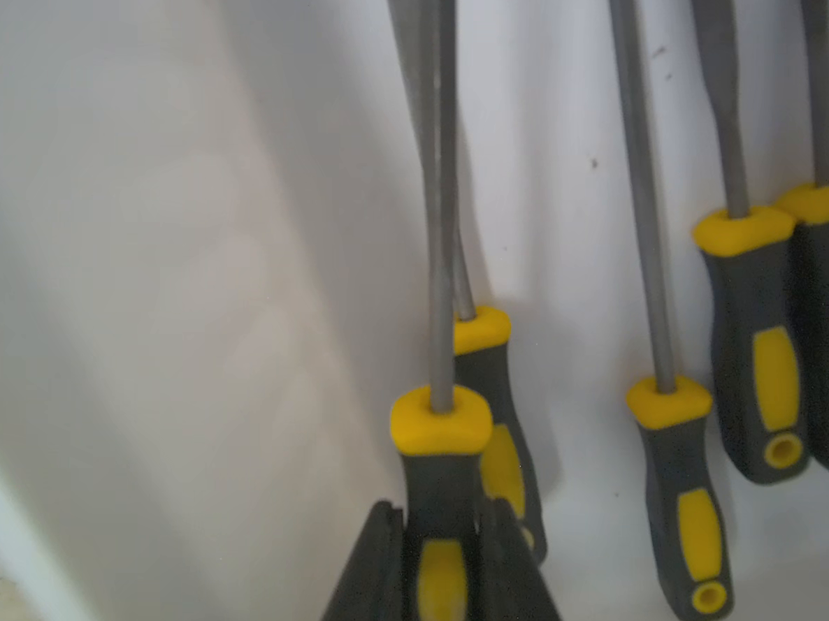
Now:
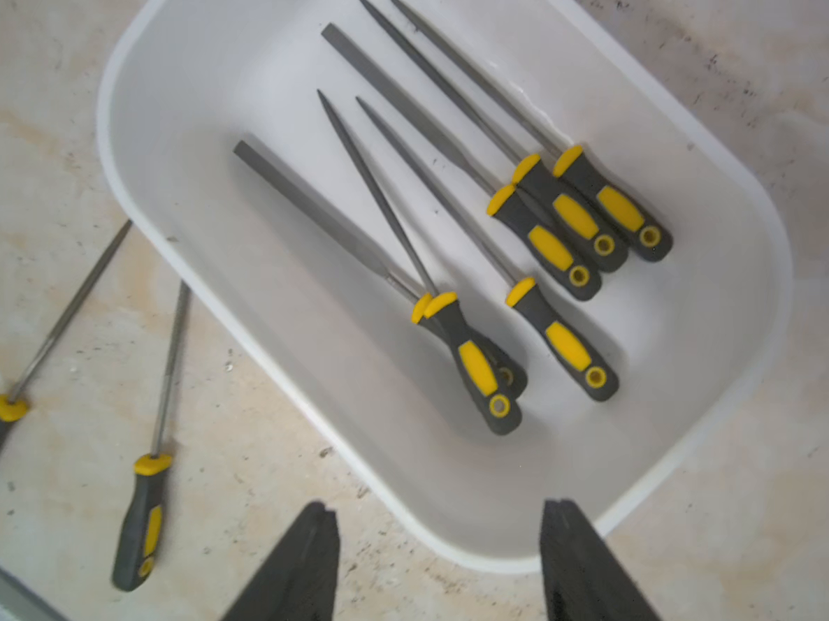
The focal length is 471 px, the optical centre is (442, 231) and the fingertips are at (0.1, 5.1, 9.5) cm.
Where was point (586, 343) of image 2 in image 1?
[724, 542]
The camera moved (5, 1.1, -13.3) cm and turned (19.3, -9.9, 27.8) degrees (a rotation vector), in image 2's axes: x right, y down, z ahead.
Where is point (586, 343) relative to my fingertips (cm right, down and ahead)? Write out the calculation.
In image 1: (724, 542)
Lens distortion: small
With the camera's turn undone = (724, 542) rotated by (-19.3, 9.9, -27.8) degrees = (1205, 621)
Shift in x = 1205 - 586 = 619 px
Pixels from centre = 1205 - 442 = 763 px
Depth = (focal length * move right - pixels from centre * move ahead) / shift = (471 * 5 - 763 * (-13.3)) / 619 = (2355 - (-10147.9)) / 619 = 12502.9 / 619 = 20.2 cm
Right of the camera ≈ 6.2 cm
Down from the camera ≈ 4.5 cm
From the fingertips = (right, down, depth) - fingertips = (6.2, 4.5, 20.2) - (0.1, 5.1, 9.5) = (6.1, -0.6, 10.7) cm
Between the fingers? no
